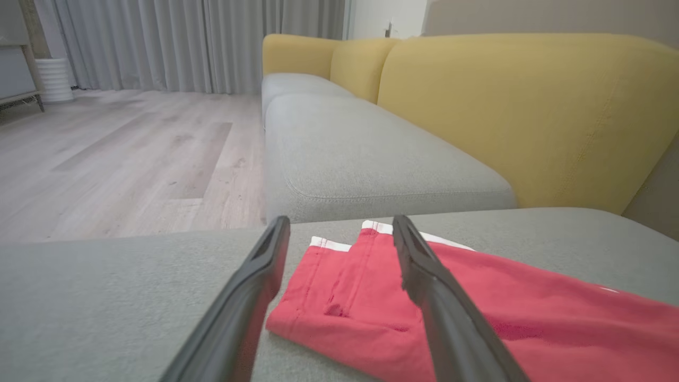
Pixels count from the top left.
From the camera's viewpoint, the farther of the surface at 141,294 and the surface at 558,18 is the surface at 558,18.
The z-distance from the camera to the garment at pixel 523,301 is 7.7 inches.
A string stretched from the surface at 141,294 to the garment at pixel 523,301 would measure 12.1 inches.
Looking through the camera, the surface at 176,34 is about 107.2 inches away.
